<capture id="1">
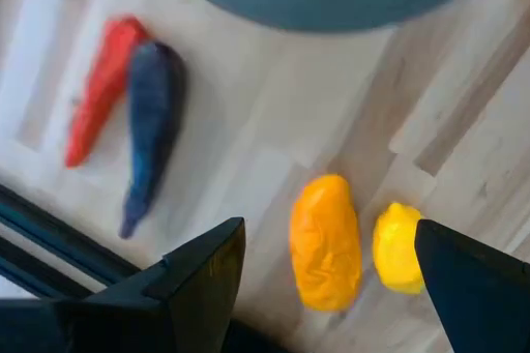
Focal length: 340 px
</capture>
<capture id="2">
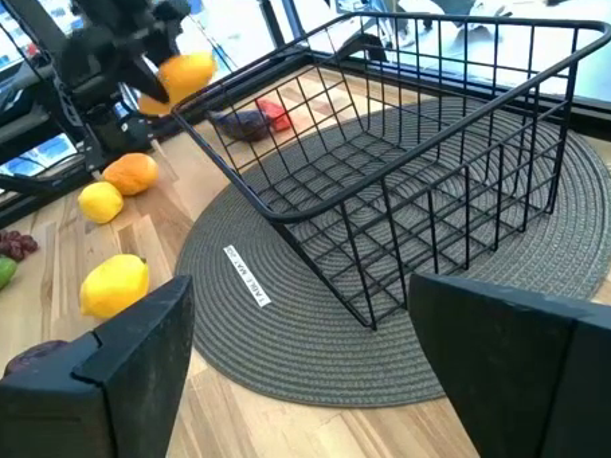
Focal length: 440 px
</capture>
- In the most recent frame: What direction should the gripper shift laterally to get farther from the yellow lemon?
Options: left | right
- right
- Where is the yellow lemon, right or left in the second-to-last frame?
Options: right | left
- right
